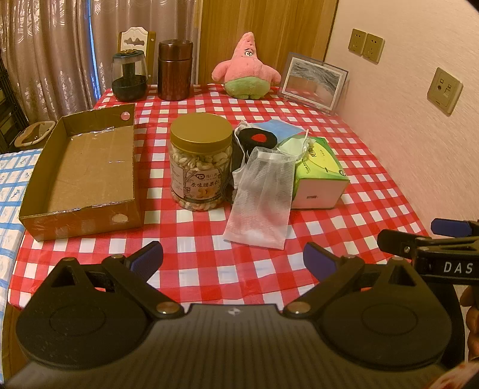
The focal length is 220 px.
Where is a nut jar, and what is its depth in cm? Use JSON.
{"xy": [200, 149], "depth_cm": 29.5}
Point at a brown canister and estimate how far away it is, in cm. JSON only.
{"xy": [175, 53], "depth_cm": 56.0}
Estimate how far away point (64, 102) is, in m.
1.389
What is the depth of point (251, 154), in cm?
34.2
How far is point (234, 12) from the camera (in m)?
0.594
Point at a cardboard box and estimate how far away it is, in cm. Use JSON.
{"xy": [321, 181], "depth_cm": 34.4}
